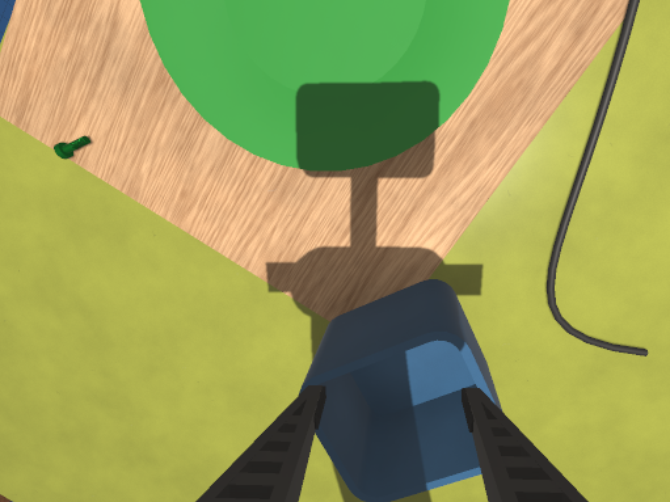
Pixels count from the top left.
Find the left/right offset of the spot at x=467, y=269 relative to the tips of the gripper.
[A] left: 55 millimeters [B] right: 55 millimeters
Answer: B
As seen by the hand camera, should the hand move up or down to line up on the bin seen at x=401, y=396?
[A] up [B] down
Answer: B
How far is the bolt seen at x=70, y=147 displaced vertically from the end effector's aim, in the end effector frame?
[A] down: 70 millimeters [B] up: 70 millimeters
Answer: B
